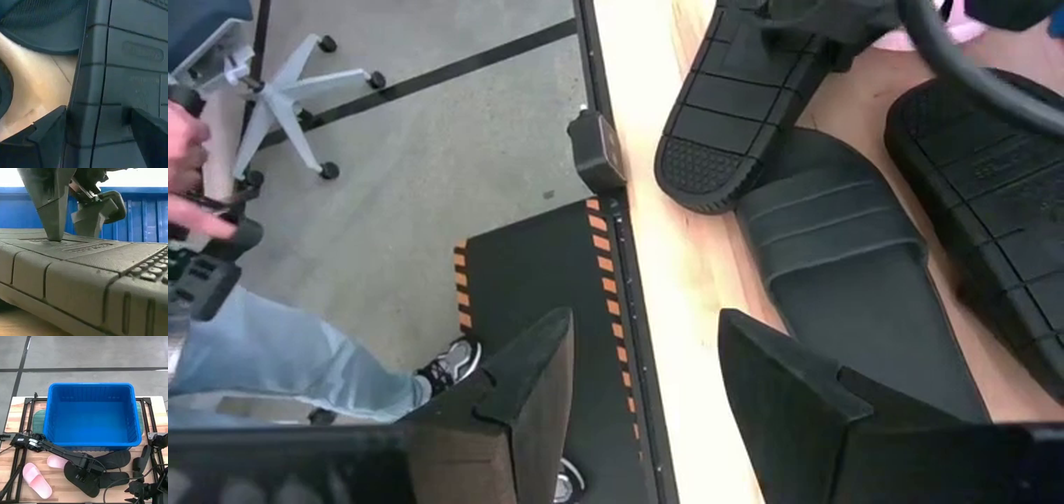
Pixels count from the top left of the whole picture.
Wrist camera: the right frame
**Question:** sideways move needed to align with the black slide @ (867, 264)?
(A) left 12.8 cm (B) right 12.8 cm
**Answer:** (B)

**Question:** What's the along-axis gap between the gripper tips and the black slide @ (867, 264)?
(A) 13.5 cm (B) 21.9 cm
**Answer:** (A)

